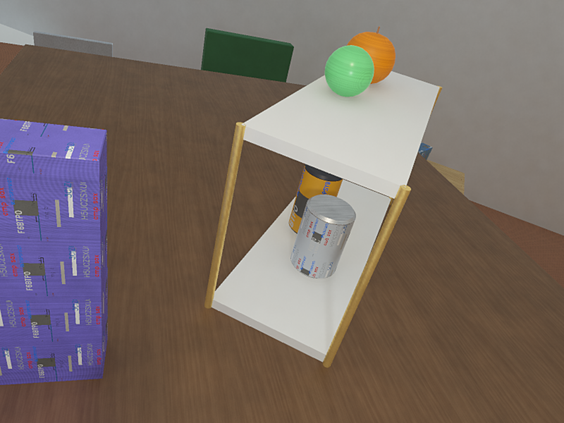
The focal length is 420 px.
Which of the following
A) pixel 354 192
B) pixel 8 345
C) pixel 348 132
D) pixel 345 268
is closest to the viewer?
pixel 8 345

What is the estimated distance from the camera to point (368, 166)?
410mm

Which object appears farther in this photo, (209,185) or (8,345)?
(209,185)

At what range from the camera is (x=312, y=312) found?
578 mm

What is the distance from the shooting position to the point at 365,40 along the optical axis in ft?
2.05

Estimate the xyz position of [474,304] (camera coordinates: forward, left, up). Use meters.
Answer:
(0.697, -0.319, -0.154)

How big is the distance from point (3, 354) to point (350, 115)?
17.78 inches

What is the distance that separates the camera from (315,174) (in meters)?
0.66

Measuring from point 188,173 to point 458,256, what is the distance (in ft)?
1.81

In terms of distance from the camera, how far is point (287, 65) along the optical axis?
7.487 feet

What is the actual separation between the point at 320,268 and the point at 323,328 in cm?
9.5

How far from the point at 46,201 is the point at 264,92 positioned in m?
1.12

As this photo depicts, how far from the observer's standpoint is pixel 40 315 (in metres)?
0.38

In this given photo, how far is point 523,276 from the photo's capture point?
0.80 metres

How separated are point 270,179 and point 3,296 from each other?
0.59 m

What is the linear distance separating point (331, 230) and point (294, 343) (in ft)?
0.52

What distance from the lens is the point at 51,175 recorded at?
305 millimetres

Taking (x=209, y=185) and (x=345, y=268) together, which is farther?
(x=209, y=185)

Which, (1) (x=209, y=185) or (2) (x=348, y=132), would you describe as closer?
(2) (x=348, y=132)

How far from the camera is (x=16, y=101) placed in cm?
92.6

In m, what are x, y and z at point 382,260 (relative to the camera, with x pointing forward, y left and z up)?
(0.741, -0.177, -0.087)

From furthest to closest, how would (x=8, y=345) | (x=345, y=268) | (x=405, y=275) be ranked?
(x=405, y=275) > (x=345, y=268) > (x=8, y=345)

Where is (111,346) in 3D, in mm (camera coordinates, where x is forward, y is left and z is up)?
(483, 197, -155)
